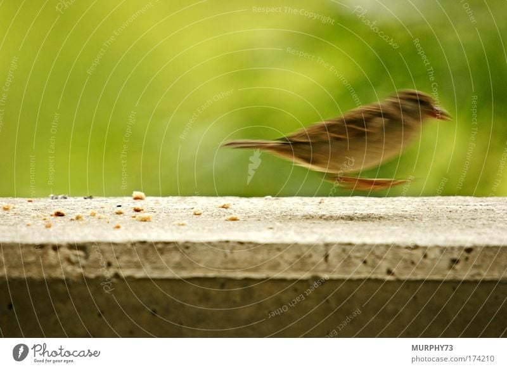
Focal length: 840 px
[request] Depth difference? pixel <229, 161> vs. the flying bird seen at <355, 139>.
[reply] Around 10.3 inches.
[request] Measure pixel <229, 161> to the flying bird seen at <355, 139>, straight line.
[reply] Around 10.8 inches.
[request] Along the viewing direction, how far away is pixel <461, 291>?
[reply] Around 17.9 inches.
